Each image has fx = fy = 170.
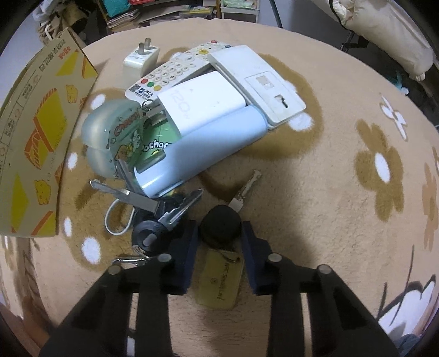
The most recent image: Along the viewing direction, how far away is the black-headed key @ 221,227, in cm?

11.2 cm

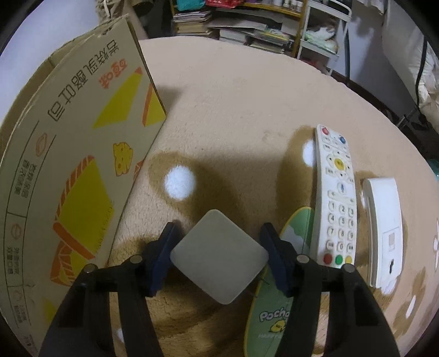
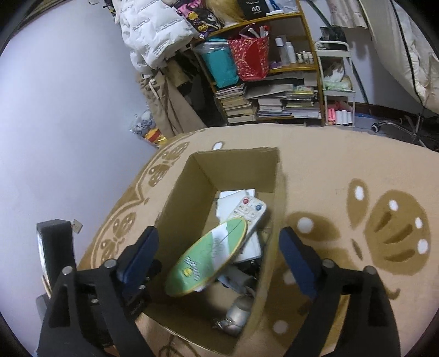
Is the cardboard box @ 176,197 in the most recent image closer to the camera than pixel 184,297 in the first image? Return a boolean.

false

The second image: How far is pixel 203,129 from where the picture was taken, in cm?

14.7 cm

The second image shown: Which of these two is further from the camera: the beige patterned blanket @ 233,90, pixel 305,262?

the beige patterned blanket @ 233,90

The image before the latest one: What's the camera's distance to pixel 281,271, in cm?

7.0 cm

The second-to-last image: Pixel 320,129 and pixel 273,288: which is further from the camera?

pixel 320,129

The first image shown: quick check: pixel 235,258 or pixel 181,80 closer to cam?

pixel 235,258

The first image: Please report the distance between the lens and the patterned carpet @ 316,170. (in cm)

12.6 cm

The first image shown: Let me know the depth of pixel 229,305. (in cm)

10.2 cm

